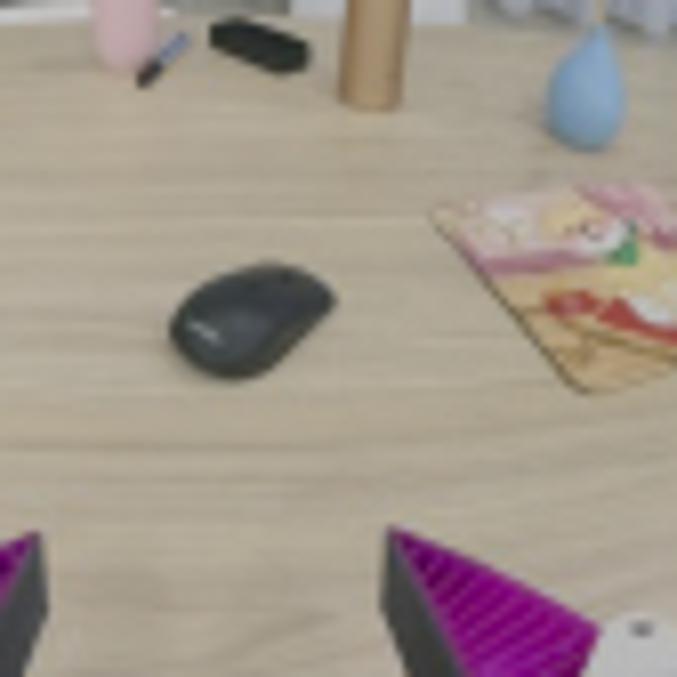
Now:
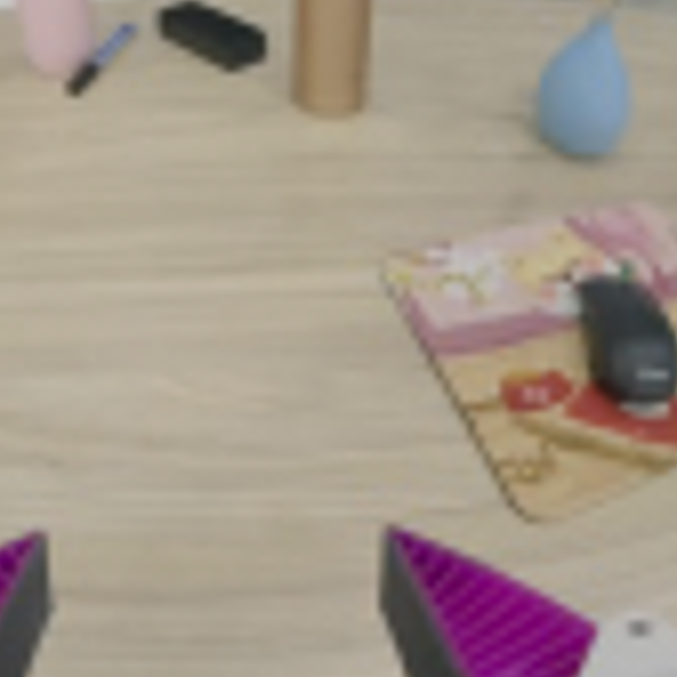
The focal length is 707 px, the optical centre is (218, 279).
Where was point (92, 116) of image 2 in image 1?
[161, 104]
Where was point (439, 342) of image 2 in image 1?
[487, 263]
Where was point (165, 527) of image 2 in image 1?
[279, 394]
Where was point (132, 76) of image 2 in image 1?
[192, 76]
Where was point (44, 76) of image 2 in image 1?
[112, 71]
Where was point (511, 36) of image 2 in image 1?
[516, 60]
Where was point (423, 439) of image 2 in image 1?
[484, 334]
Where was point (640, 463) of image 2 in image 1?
[662, 358]
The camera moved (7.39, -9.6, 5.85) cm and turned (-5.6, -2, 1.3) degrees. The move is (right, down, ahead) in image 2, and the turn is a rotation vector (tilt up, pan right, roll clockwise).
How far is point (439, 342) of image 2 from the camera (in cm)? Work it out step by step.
In image 1: (487, 263)
Lens distortion: too large to triangulate
Depth by eye ≈ 40.3 cm
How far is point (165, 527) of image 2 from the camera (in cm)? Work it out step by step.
In image 1: (279, 394)
Lens distortion: too large to triangulate
Depth by eye ≈ 32.7 cm
